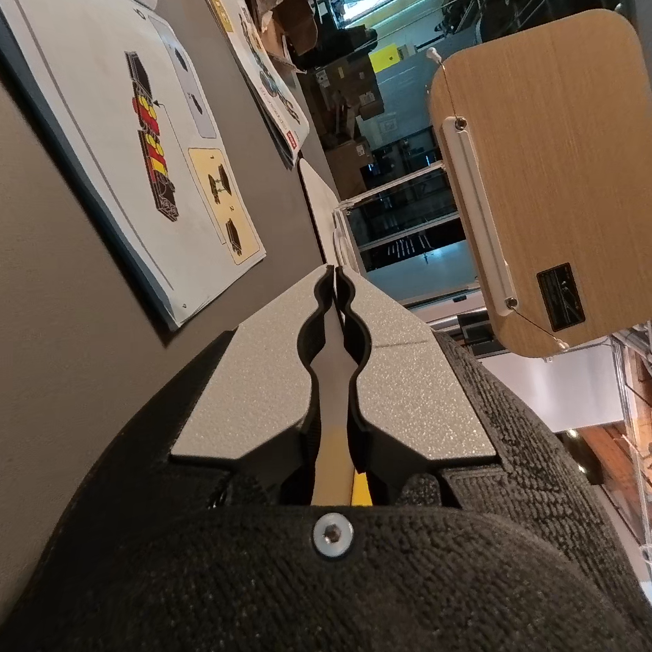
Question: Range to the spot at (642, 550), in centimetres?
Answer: 503.6cm

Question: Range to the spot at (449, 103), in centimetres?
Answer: 33.2cm

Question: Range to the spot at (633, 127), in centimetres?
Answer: 34.0cm

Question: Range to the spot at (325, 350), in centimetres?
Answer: 27.7cm

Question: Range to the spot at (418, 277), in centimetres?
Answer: 451.8cm

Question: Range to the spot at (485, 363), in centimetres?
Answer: 485.9cm

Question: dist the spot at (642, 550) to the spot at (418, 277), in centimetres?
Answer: 508.3cm

